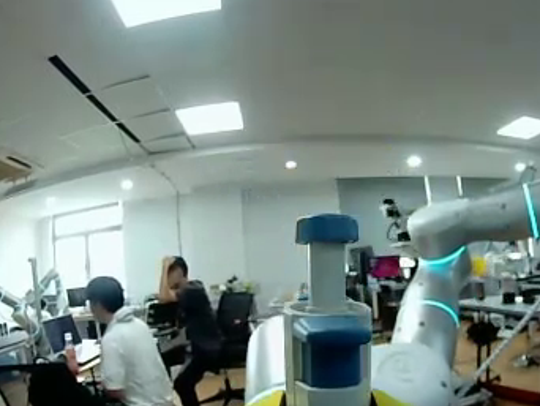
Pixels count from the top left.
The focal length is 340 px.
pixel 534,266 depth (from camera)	3.88 meters
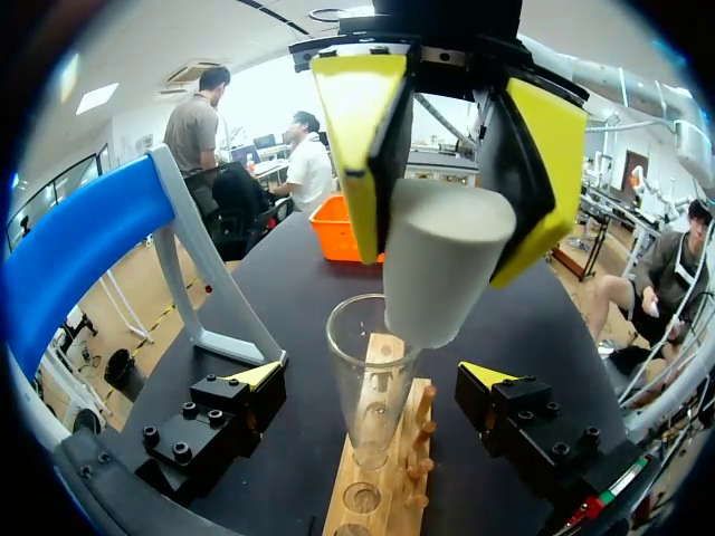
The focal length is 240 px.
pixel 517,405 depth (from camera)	0.06 meters
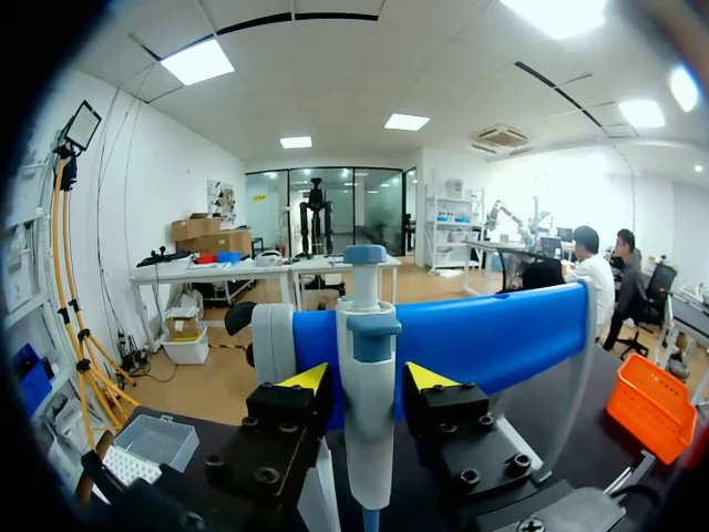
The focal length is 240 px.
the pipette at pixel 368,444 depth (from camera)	0.08 meters
